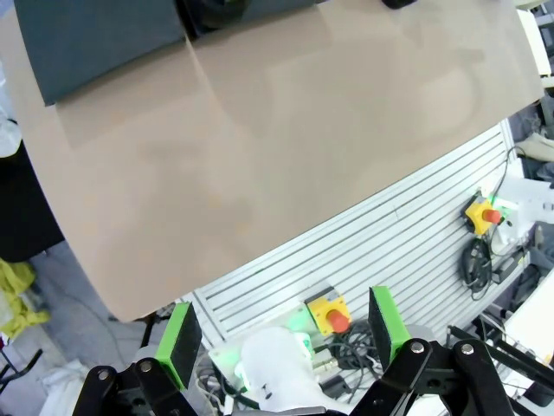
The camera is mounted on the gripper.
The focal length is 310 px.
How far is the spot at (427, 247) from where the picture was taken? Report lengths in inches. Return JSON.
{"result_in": 29.7}
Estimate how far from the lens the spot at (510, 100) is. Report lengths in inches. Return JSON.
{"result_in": 23.5}
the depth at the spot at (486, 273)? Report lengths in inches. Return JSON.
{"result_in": 31.2}
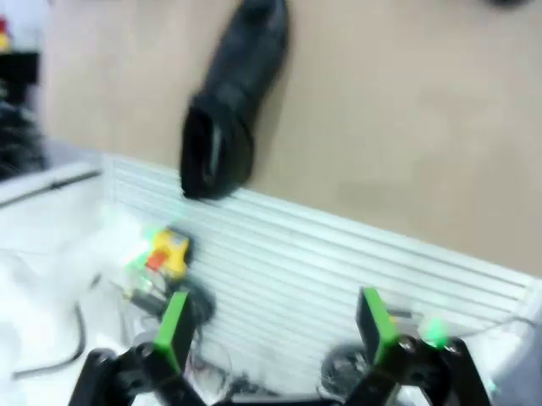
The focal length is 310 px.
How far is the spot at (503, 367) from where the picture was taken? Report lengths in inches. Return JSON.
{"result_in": 17.8}
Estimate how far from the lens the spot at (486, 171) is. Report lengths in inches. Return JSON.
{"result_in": 11.1}
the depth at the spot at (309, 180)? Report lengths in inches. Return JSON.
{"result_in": 14.6}
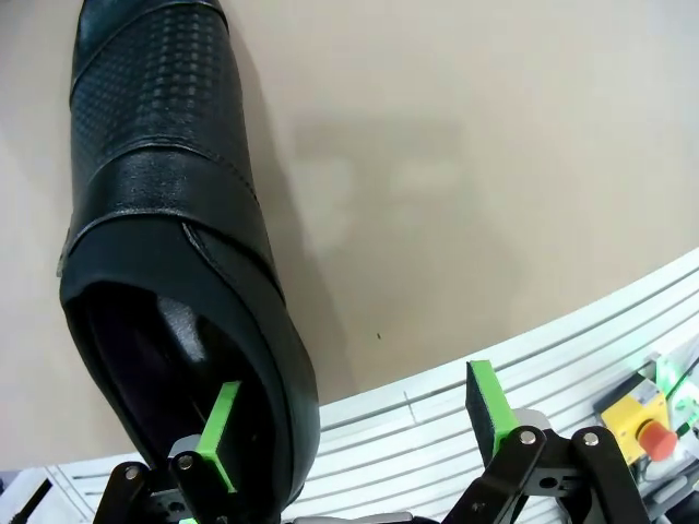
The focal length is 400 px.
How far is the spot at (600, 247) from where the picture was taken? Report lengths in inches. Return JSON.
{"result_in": 7.6}
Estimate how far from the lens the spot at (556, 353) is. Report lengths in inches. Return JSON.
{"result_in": 14.3}
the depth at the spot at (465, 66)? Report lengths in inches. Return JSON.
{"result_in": 6.6}
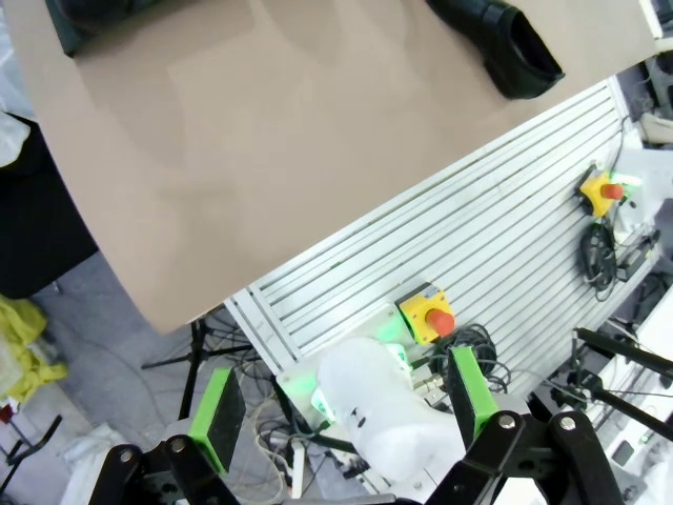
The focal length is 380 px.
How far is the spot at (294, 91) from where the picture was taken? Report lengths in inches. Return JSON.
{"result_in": 16.5}
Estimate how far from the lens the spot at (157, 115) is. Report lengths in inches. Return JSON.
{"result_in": 15.0}
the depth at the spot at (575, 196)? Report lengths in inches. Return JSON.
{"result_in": 29.1}
